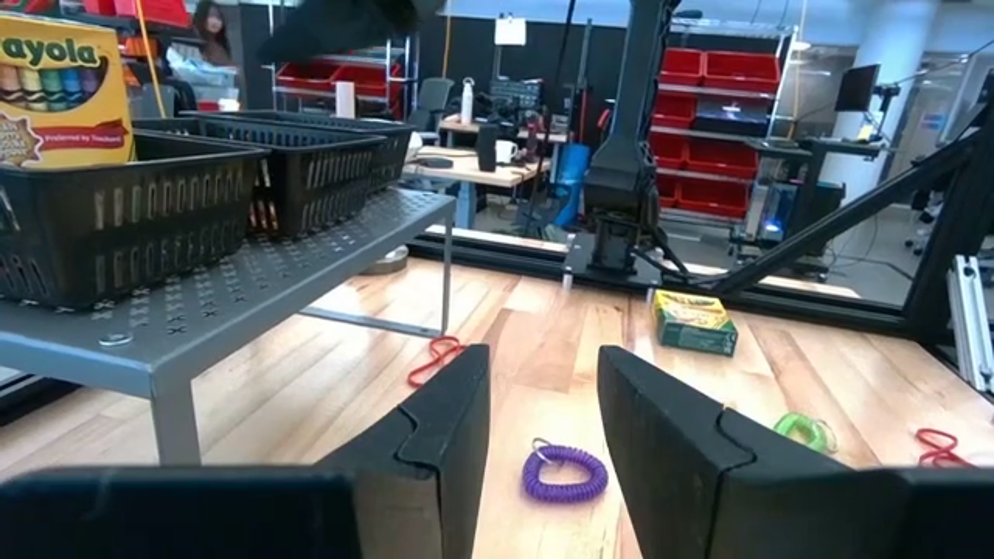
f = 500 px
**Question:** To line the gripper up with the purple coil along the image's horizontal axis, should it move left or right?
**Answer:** right

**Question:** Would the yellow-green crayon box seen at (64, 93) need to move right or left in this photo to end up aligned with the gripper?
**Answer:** right

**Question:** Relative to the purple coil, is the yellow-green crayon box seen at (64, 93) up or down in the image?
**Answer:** up

